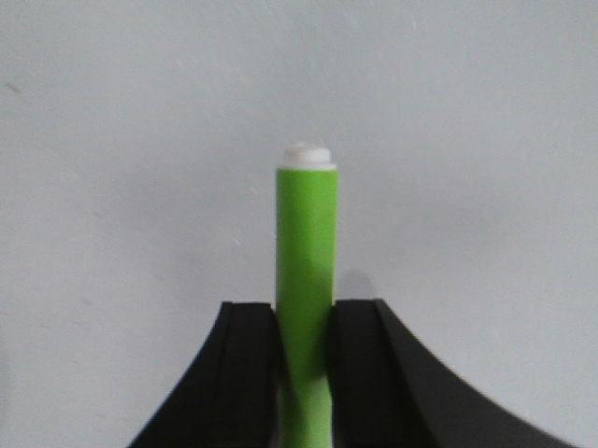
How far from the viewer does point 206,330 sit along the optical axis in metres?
0.19

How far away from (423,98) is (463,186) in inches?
1.48

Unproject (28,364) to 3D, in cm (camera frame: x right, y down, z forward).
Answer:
(-11.5, 6.5, 20.0)

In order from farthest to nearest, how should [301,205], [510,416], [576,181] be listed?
[576,181], [301,205], [510,416]

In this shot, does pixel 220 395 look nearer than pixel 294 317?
Yes

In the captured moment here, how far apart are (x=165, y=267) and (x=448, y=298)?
0.377ft

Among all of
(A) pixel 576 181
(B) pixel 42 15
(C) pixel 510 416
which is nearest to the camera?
(C) pixel 510 416

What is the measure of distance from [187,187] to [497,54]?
13.2 cm

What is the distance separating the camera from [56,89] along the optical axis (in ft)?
0.65

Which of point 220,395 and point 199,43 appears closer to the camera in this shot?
point 220,395

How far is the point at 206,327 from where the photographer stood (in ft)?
0.63

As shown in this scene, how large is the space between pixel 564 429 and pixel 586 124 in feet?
0.38

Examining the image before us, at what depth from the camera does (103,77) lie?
0.20 metres

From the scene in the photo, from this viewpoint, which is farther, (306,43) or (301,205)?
(306,43)

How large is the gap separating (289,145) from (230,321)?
10.0 cm

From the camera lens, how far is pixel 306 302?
105mm

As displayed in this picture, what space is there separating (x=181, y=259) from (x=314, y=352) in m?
0.10

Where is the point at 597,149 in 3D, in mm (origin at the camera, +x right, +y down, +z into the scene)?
(112, -24, 173)

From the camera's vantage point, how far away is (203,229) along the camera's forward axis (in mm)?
191

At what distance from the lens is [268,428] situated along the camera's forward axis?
0.08 m

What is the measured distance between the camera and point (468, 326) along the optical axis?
0.18m

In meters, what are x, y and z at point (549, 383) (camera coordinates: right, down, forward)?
(0.096, 0.064, 0.176)

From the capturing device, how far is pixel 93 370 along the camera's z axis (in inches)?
7.73
